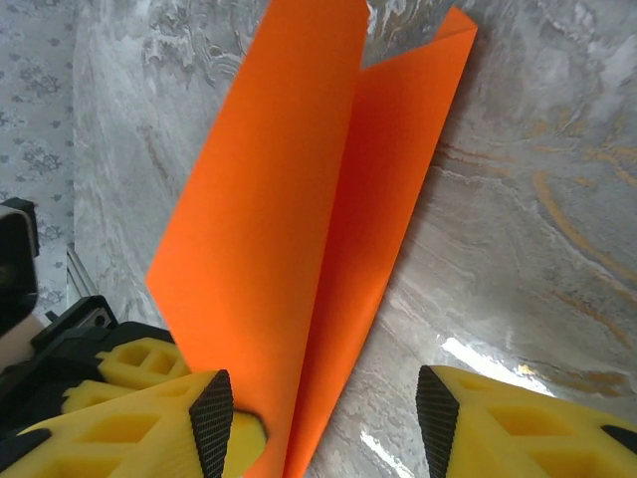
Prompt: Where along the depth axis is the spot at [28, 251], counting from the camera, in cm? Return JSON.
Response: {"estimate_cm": 13.4}

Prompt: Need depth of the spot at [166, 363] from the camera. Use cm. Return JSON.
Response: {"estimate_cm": 14.6}

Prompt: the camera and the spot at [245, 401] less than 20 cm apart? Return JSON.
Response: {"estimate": true}

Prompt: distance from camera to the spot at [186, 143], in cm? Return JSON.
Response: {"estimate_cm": 25.4}

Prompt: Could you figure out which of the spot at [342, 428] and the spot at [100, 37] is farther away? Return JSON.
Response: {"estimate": "spot at [100, 37]"}

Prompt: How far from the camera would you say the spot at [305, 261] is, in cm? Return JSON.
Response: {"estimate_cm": 10.5}

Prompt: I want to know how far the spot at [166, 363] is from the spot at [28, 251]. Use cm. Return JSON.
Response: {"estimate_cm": 6.2}

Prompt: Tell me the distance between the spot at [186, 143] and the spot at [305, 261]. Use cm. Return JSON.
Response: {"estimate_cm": 18.4}

